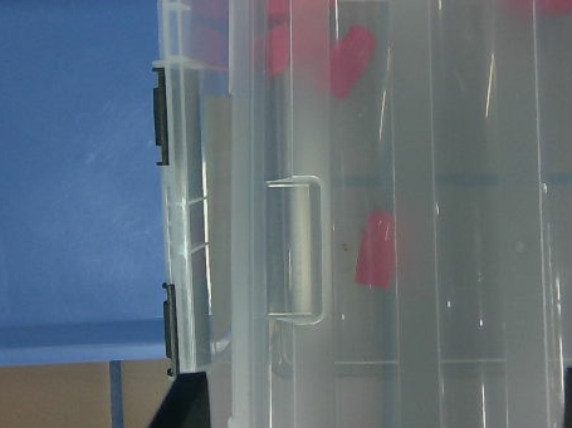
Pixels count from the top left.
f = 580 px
Operator: So if I just push forward from here, do I pass within 5 centimeters of the grey latch at 160,122? Return a boolean.
Robot: False
Operator: how far sideways is the blue tray at 45,146 from the tool tip
Tell me briefly.
Robot: About 25.7 centimeters left.
Operator: Measure how far the blue tray at 45,146 sits above or below the gripper's centerline in the wrist view. Answer in a sentence.
Robot: You need 4.3 centimeters up.
Operator: tcp to the grey latch at 160,122 along the approach axis, how far
Tell me briefly.
Robot: Around 16.5 centimeters to go.
Operator: From the tips of the fingers, how far forward along the approach axis is the blue tray at 45,146? Tell me briefly.
Robot: Close to 32.8 centimeters.
